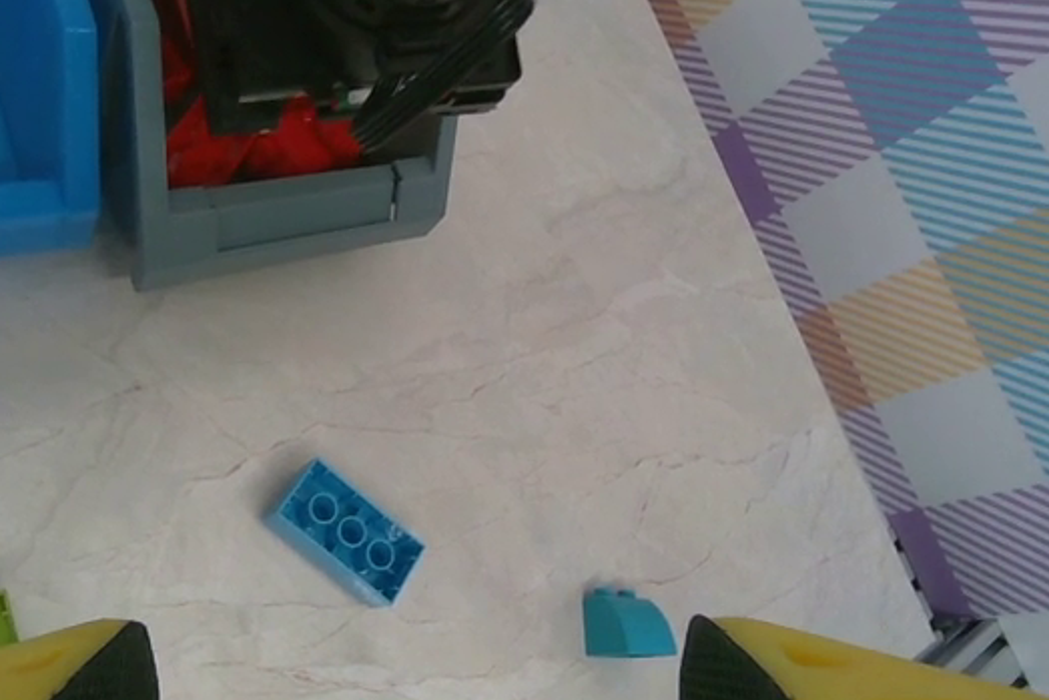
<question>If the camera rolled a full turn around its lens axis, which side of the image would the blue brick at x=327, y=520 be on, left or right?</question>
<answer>left</answer>
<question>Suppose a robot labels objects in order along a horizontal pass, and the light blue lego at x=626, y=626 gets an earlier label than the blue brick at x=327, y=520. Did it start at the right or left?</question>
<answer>right</answer>
